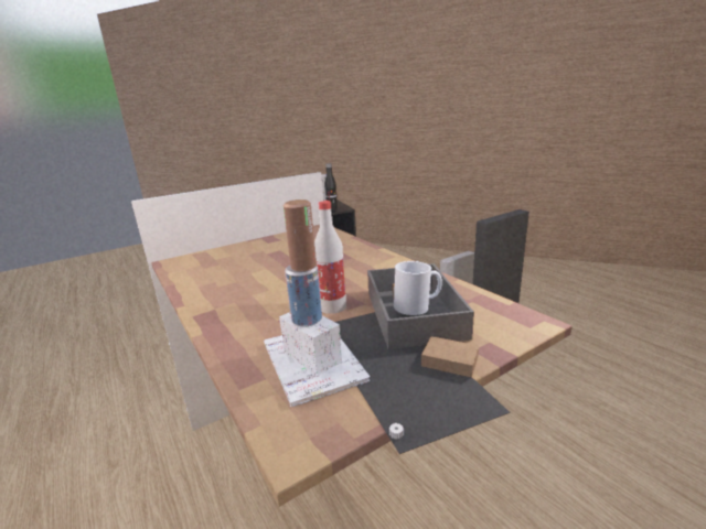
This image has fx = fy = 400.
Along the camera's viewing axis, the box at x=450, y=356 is 82.8 cm out.
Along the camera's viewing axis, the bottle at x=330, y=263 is 103.8 cm out.
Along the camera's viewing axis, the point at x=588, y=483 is 150.9 cm out.
